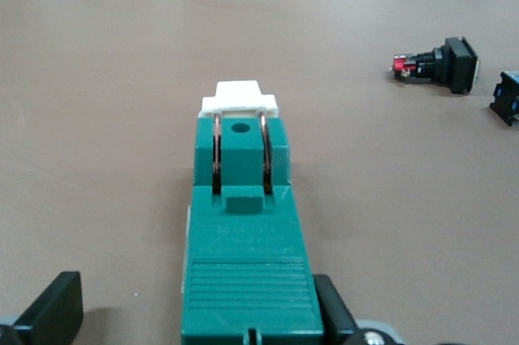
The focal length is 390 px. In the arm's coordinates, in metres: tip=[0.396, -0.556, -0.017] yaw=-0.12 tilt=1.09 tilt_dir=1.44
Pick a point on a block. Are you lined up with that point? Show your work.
Block: pixel (246, 235)
Spot straight below the gripper: (193, 295)
Gap right in the picture ~ 0.021 m
Gap up in the picture ~ -0.002 m
Picture right, in the arm's axes = (cos(yaw), sin(yaw)) = (cos(-0.12), sin(-0.12)) = (0.993, -0.120)
Picture up, in the arm's axes = (-sin(yaw), cos(yaw)) = (0.120, 0.993)
Move = gap right * picture right + gap up * picture up = 0.021 * (0.993, -0.120) + (-0.002) * (0.120, 0.993) = (0.021, -0.005) m
New position = tip + move = (0.396, -0.556) + (0.021, -0.005) = (0.417, -0.561) m
Length of the move = sqrt(0.021**2 + (-0.005)**2) = 0.022 m
Lined up (within 0.02 m)? 0.022 >= 0.02, so no
